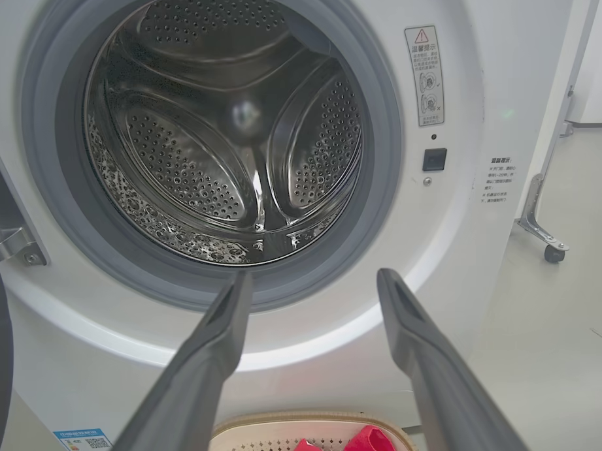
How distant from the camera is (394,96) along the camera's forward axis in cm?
27.1

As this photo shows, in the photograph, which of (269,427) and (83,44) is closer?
(83,44)

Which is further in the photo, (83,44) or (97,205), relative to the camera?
(97,205)

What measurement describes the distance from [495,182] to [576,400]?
1.874ft

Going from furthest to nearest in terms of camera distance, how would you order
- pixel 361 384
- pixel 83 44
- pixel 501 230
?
1. pixel 361 384
2. pixel 501 230
3. pixel 83 44

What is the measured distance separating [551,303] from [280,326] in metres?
0.80

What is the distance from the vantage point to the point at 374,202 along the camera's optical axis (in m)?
0.32

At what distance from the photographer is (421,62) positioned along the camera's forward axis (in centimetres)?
26.0

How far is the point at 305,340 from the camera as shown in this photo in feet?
1.29

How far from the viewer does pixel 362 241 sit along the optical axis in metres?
0.34

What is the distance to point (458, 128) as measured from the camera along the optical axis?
28.0 centimetres

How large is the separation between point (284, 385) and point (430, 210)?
0.967 ft

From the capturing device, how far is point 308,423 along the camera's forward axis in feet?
1.33

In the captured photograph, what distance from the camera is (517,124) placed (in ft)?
0.92

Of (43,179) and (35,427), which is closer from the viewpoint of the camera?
(43,179)

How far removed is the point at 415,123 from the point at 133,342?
1.234 ft

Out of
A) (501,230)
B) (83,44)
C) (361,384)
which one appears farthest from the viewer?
(361,384)

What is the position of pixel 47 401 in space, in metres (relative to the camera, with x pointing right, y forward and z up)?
(-0.323, 0.387, -0.223)

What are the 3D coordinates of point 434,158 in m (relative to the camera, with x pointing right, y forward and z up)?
(0.124, 0.296, 0.062)

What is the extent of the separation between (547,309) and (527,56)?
2.529 feet

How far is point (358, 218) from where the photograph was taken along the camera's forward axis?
32.8cm

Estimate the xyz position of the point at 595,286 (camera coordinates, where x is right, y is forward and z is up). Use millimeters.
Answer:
(808, 822, -167)

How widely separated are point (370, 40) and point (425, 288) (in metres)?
0.26
